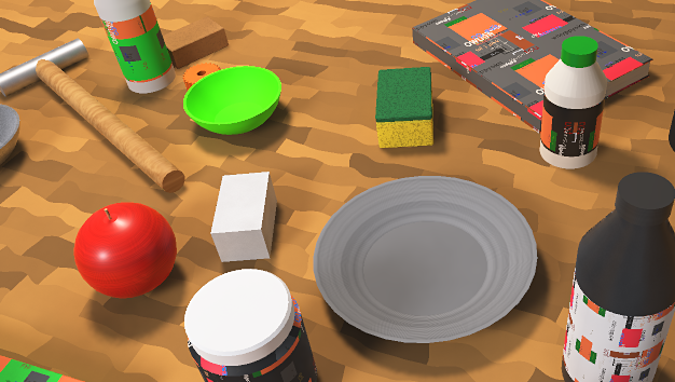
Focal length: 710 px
Operator: What's the as-the-crow-flies distance from the bottle at (573, 106) to the spot at (173, 74)?
Robot: 480mm.
Operator: What's the as-the-crow-flies distance from the spot at (496, 224) to the spot at (246, 31)?
Robot: 476mm.
Operator: What's the as-the-crow-flies distance from the box at (195, 41) to the spot at (109, 8)?
Robot: 122mm.
Operator: What's the as-the-crow-flies distance from the spot at (69, 209) to the spot at (627, 10)?
Robot: 673mm.
Operator: Which is nearest the camera out of the spot at (69, 209) and the spot at (228, 19)?
Robot: The spot at (69, 209).
Operator: In this picture, how far from the camera is the bottle at (573, 106)?
Robot: 611mm.
Operator: Quick sanity check: the spot at (109, 8) more than 1600mm out from the camera? (yes/no)
Robot: No.
